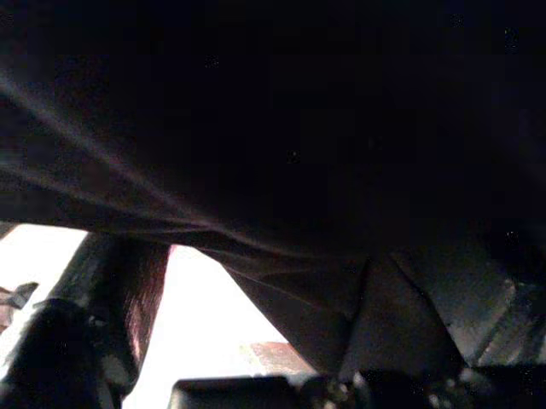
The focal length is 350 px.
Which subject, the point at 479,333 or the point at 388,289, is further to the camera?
the point at 388,289

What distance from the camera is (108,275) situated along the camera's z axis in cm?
6.0

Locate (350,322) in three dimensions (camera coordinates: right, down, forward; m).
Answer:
(0.026, 0.041, 0.115)

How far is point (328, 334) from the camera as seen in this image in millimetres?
119

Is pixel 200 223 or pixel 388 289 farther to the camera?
pixel 388 289

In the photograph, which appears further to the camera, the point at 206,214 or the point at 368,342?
the point at 368,342

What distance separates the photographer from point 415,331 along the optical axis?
0.333 ft

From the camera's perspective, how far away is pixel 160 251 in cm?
7.3

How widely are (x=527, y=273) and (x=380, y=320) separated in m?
0.06

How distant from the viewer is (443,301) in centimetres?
7.7

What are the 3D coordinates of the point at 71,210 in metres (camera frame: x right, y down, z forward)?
(-0.036, 0.002, 0.061)

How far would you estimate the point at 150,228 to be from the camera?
0.06 metres

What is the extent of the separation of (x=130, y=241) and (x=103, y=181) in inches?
0.57

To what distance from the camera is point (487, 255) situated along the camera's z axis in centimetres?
6.6

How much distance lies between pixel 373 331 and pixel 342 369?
0.03 metres

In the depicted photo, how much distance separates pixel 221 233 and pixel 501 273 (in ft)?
0.17

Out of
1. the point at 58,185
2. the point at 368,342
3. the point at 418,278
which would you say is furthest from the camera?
the point at 368,342

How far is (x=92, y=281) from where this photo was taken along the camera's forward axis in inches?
2.30

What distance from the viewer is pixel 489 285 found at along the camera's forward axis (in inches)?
2.50

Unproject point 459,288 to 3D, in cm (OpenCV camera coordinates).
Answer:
(3.9, 1.8, 7.1)

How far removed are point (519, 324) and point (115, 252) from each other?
0.07 m

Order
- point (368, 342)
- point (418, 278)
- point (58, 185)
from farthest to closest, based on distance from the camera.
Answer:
point (368, 342) → point (418, 278) → point (58, 185)
